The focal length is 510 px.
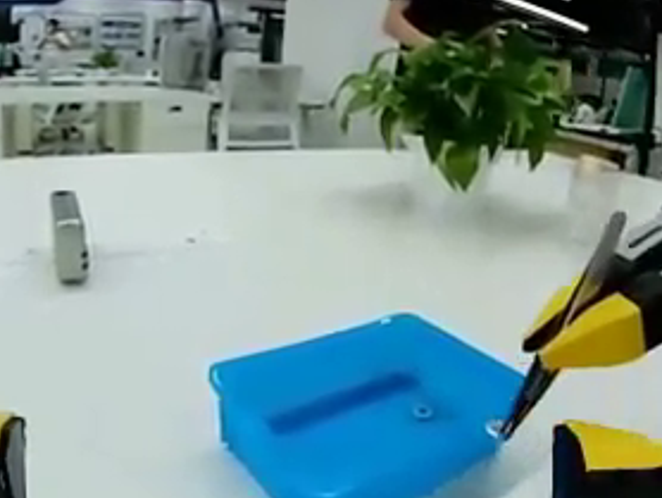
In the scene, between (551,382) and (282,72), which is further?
(282,72)

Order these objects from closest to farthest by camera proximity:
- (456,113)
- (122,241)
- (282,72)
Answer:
(122,241) → (456,113) → (282,72)

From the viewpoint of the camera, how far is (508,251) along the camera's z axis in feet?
2.274

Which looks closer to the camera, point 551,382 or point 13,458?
point 13,458

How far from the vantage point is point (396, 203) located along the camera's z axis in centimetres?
87.6

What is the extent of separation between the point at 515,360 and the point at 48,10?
5512 millimetres

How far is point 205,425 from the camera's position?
1.010 ft

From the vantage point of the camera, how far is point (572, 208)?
28.44 inches

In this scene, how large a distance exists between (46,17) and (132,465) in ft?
17.928

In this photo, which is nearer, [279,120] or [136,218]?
[136,218]

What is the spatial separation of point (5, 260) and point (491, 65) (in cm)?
72.1

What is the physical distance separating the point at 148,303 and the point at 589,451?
1.397 ft

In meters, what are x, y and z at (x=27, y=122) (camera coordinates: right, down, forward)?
(-2.458, -0.962, 3.452)

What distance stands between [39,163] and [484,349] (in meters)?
0.912

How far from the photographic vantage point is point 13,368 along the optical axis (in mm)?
317

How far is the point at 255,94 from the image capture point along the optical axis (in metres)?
2.866

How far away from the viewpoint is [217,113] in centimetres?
292.0

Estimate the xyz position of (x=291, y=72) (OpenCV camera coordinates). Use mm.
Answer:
(-231, -1059, 2904)

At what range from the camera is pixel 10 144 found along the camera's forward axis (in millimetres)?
2369

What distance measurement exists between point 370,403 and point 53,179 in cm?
72.5

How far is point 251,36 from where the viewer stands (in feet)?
16.387

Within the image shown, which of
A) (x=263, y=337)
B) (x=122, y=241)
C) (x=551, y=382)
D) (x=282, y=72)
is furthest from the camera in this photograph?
(x=282, y=72)

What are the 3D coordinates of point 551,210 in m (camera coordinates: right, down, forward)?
(0.434, -0.064, 0.924)
